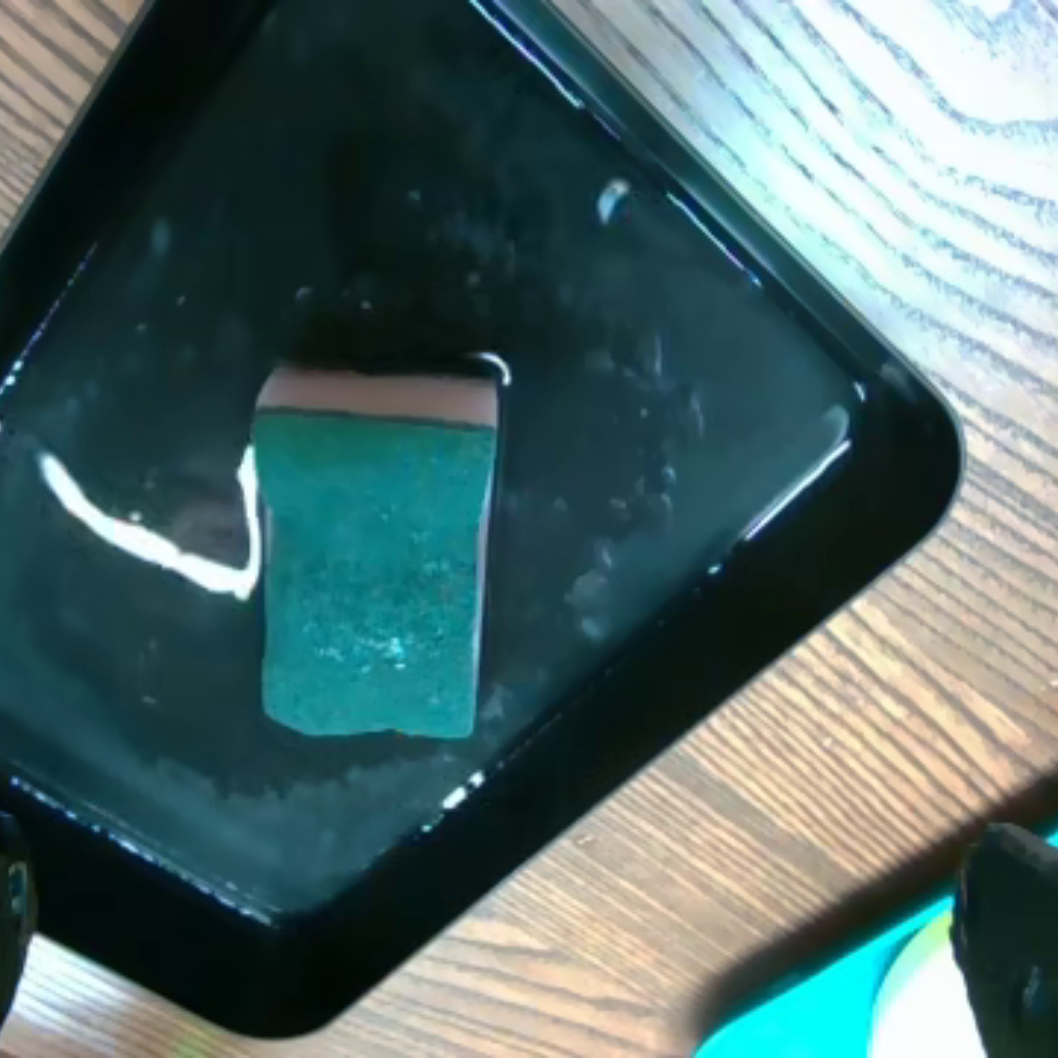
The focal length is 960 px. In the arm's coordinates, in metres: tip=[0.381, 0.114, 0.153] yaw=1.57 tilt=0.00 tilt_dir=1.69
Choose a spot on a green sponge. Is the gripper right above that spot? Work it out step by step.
Green sponge: pixel (377, 442)
Going straight down, the gripper lands at: (490, 422)
Error right in the image ≈ -0.025 m
Error up in the image ≈ -0.004 m
Image right, in the arm's axes = (cos(yaw), sin(yaw)) = (cos(1.57), sin(1.57)) = (0.001, 1.000)
Image up, in the arm's axes = (-sin(yaw), cos(yaw)) = (-1.000, 0.001)
Move = error right * image right + error up * image up = -0.025 * (0.001, 1.000) + (-0.004) * (-1.000, 0.001) = (0.004, -0.025) m
New position = tip + move = (0.381, 0.114) + (0.004, -0.025) = (0.385, 0.089) m
Distance to move = sqrt(0.004^2 + (-0.025)^2) = 0.025 m
Lined up (within 0.02 m)? 0.025 >= 0.02, so no
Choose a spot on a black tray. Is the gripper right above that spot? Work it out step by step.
Black tray: pixel (368, 180)
Going straight down, the gripper lands at: (490, 422)
Error right in the image ≈ -0.028 m
Error up in the image ≈ 0.048 m
Image right, in the arm's axes = (cos(yaw), sin(yaw)) = (cos(1.57), sin(1.57)) = (0.001, 1.000)
Image up, in the arm's axes = (-sin(yaw), cos(yaw)) = (-1.000, 0.001)
Move = error right * image right + error up * image up = -0.028 * (0.001, 1.000) + 0.048 * (-1.000, 0.001) = (-0.048, -0.028) m
New position = tip + move = (0.381, 0.114) + (-0.048, -0.028) = (0.333, 0.086) m
Distance to move = sqrt((-0.048)^2 + (-0.028)^2) = 0.056 m
Lined up (within 0.02 m)? 0.056 >= 0.02, so no
